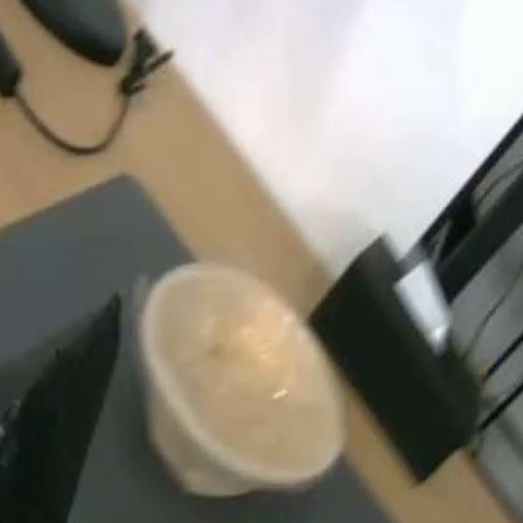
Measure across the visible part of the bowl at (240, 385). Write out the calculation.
Physical span ≈ 16.0 cm
Edge pixels: (227, 267), (253, 491)
Apparent span = √((253 - 227)² + (491 - 267)²) = 226 px
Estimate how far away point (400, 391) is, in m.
0.694
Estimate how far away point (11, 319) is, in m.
0.407
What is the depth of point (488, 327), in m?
3.004
